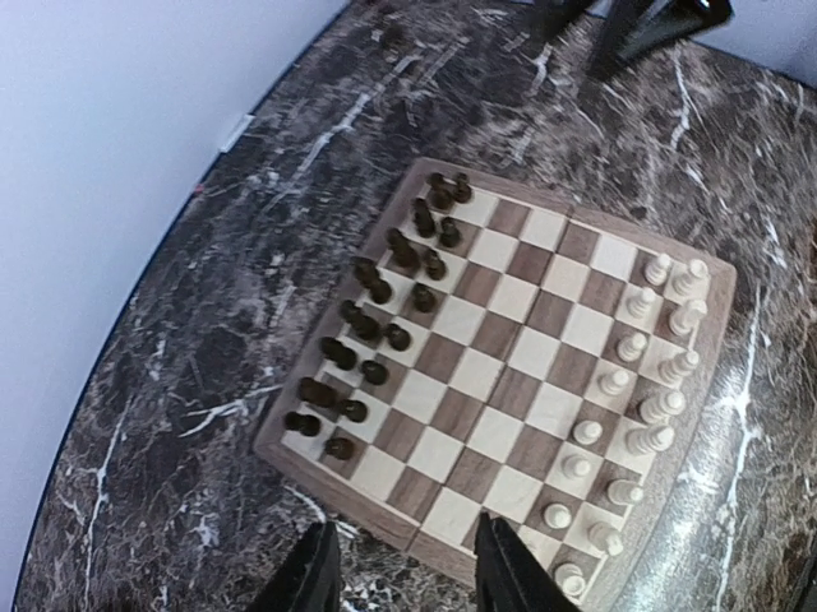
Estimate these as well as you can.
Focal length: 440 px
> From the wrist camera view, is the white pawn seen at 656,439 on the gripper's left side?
No
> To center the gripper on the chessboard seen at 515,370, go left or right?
Right
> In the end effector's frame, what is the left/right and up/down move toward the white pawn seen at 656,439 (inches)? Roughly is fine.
Right 6 in, down 3 in
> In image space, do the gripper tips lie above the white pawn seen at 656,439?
No
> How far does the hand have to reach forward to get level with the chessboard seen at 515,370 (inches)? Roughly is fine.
7 in
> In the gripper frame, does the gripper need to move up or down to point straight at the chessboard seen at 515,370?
Down
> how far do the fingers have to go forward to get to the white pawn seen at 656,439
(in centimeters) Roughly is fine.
12 cm
